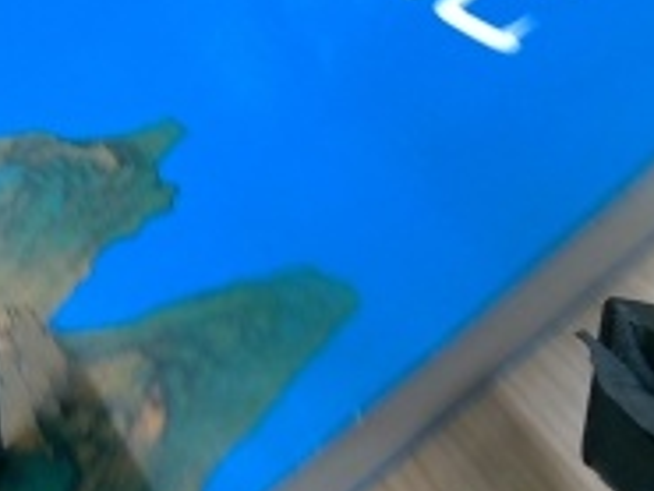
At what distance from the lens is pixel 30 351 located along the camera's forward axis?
0.09 metres

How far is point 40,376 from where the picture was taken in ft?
0.30

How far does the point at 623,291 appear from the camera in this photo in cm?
12.3

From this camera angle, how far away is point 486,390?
11.9cm

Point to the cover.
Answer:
(189, 75)
